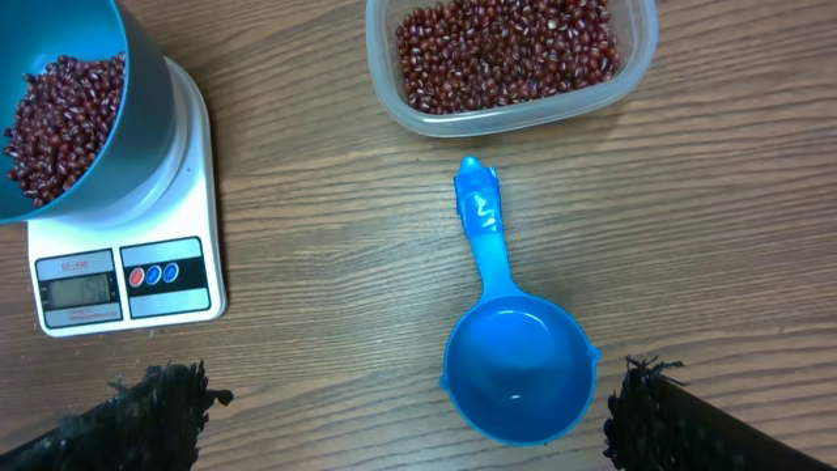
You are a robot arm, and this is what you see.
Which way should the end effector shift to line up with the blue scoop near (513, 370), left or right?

The answer is right.

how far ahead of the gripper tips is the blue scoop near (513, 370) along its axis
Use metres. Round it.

Roughly 0.15 metres ahead of the tips.

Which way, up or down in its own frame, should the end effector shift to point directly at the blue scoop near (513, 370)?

Move down.

